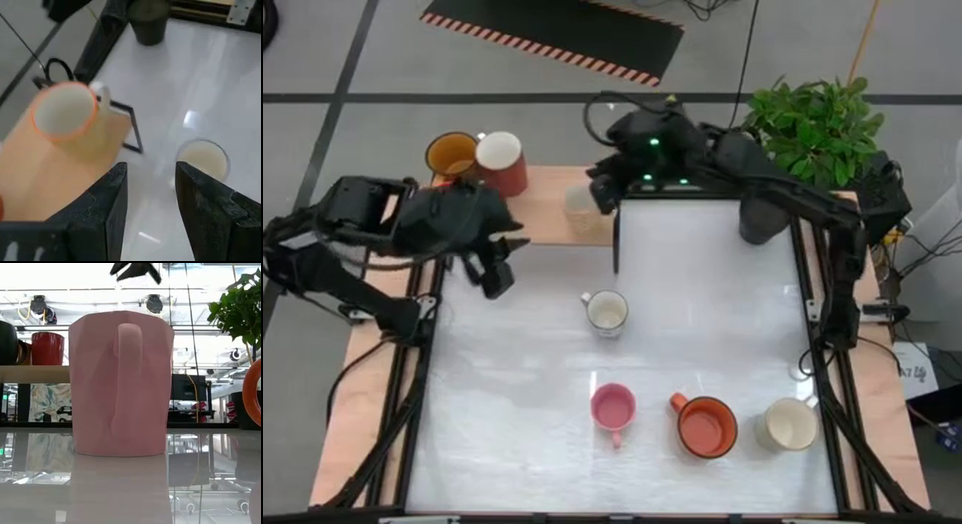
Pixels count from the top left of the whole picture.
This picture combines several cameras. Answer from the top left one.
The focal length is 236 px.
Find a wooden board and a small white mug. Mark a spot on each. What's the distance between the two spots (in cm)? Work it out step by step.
Wooden board: at (35, 170), depth ≈ 37.6 cm
Small white mug: at (204, 157), depth ≈ 39.5 cm
Gap in the image plane ≈ 27.6 cm
Depth gap = 39.5 - 37.6 = 1.9 cm
Straight-line distance = √(gap in the image plane² + depth gap²) = √(27.6² + 1.9²) = 27.7 cm
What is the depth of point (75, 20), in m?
2.081
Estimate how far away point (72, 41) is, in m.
1.961
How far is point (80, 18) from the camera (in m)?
2.087
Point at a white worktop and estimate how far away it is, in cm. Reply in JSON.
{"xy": [245, 86], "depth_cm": 56.1}
